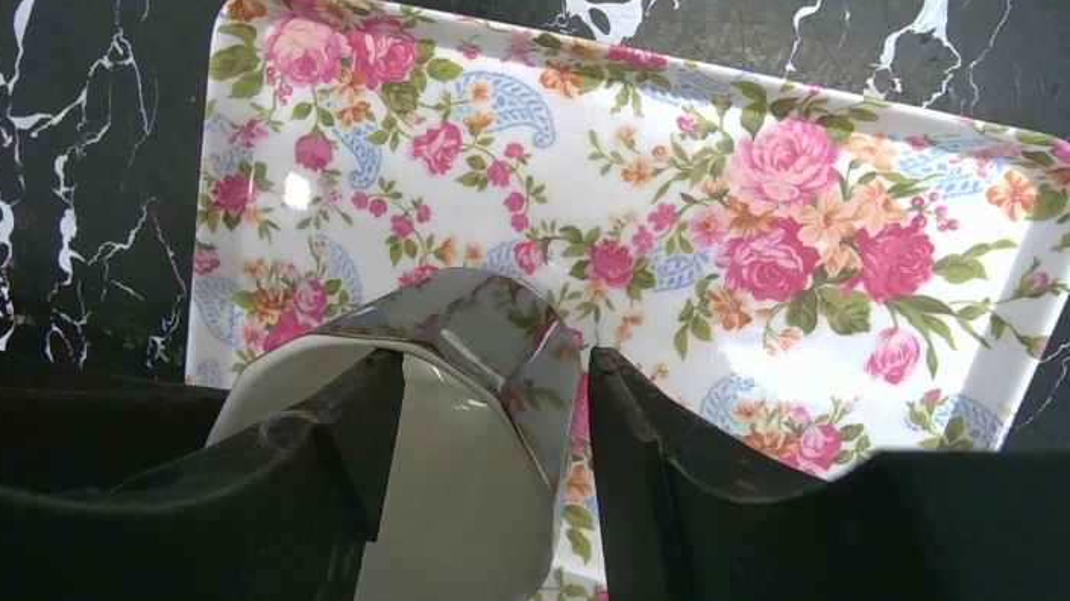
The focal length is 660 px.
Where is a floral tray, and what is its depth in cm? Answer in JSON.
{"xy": [815, 243], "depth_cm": 22.4}
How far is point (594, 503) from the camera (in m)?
0.262
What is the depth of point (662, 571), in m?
0.073
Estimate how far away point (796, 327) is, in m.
0.231
